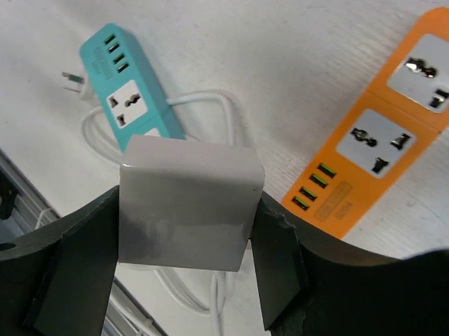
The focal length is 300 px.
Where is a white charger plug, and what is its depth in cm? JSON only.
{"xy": [191, 193], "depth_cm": 11.8}
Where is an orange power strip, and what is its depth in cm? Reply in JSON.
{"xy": [399, 114], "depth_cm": 18.1}
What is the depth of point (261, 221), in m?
0.12
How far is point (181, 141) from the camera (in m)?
0.13
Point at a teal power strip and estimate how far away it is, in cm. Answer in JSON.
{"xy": [122, 77], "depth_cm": 27.3}
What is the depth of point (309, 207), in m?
0.22
